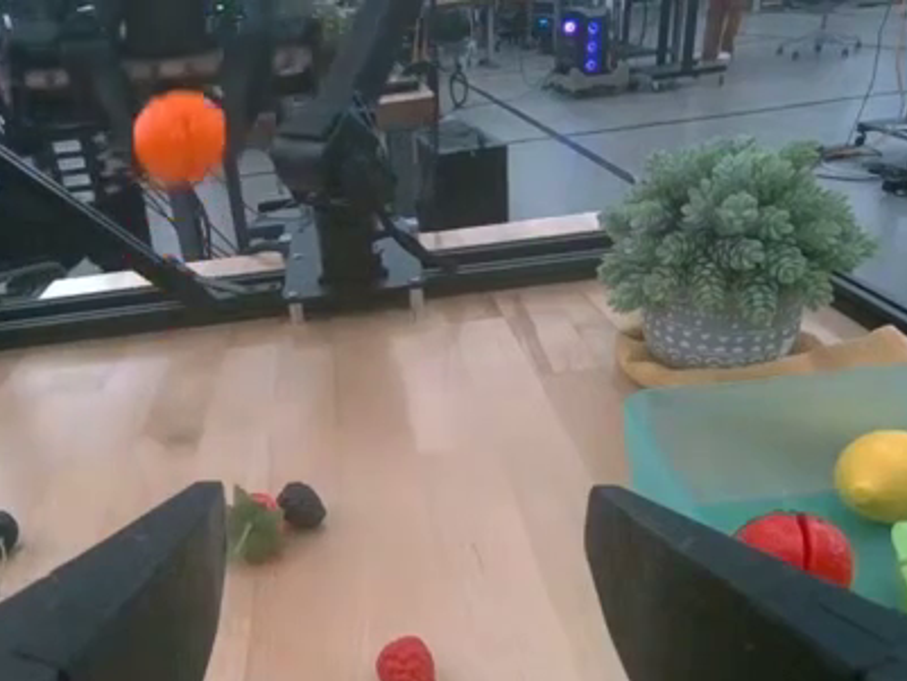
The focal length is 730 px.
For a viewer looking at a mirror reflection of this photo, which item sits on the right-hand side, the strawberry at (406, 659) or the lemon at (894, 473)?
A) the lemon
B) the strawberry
B
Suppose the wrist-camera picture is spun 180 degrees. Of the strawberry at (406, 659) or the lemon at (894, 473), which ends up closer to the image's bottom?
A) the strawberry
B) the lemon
B
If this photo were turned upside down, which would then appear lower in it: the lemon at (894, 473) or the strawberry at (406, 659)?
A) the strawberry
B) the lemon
B
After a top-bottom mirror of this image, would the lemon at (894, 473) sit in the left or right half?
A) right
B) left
A
